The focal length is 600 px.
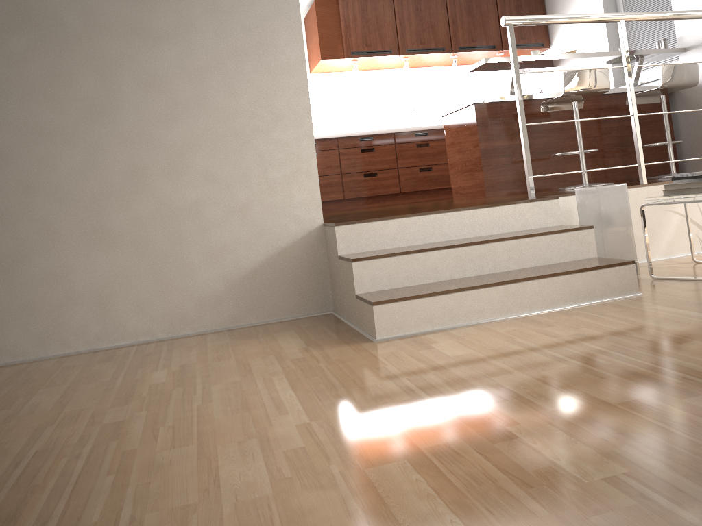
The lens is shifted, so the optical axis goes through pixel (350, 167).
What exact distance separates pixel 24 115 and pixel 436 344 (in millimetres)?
2087

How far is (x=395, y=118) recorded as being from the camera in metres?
7.03

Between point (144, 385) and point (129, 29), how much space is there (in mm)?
1683

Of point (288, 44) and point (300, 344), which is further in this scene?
point (288, 44)

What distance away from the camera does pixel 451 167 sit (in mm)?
5263

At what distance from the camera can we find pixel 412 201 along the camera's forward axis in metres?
6.36

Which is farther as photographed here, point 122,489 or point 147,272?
point 147,272

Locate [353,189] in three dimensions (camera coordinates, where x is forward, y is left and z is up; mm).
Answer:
(6176, -25, -230)

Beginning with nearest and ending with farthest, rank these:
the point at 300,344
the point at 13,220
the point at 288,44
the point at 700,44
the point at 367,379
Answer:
the point at 367,379, the point at 300,344, the point at 13,220, the point at 288,44, the point at 700,44

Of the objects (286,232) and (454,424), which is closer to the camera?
(454,424)

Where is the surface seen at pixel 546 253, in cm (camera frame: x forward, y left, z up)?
(280, -91, -40)

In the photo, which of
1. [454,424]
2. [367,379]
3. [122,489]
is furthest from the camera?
[367,379]

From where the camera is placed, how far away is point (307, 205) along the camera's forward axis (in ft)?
9.97

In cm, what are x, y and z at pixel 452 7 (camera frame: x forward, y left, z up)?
(663, -112, 176)

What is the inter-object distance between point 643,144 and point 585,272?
119 inches

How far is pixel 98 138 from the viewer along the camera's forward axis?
2.82 m

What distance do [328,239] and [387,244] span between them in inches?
12.3

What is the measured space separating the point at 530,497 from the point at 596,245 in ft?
7.62

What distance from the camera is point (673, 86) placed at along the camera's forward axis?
453cm

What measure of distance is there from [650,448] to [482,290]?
126 centimetres

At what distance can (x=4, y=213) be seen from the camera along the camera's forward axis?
2692mm

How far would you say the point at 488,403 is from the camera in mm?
1515

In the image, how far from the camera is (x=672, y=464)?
1.10 metres
